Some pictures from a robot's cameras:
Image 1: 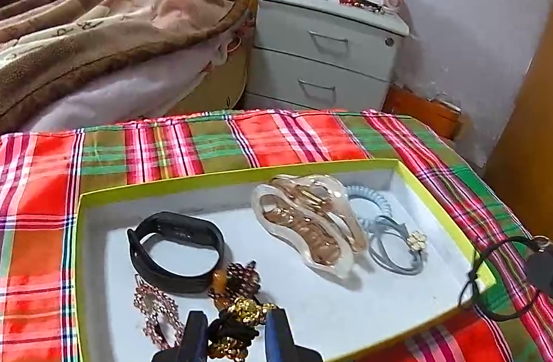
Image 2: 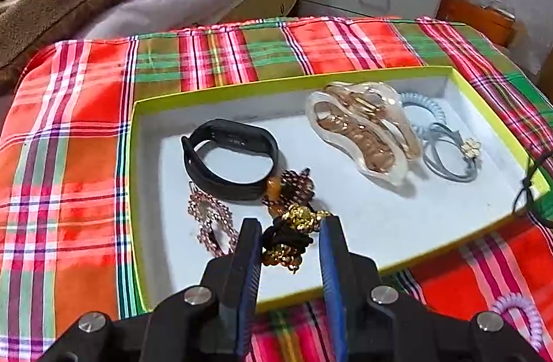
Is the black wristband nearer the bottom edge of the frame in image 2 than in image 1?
no
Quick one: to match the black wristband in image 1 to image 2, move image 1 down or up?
up
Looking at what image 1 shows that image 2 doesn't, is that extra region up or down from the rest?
up
